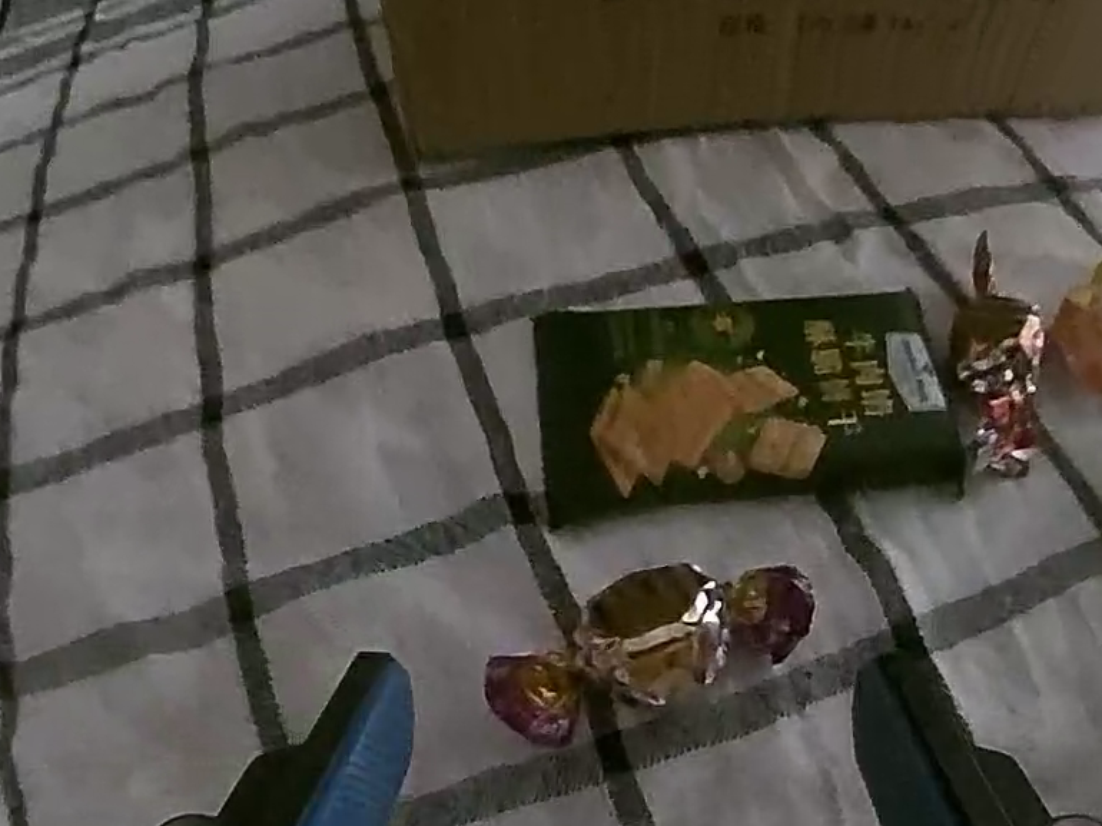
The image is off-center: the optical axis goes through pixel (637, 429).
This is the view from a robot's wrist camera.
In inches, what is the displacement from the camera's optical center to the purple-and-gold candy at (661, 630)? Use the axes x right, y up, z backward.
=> 0.2, -1.2, -5.5
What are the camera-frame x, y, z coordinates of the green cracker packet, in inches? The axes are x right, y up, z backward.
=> 1.2, 0.4, -6.8
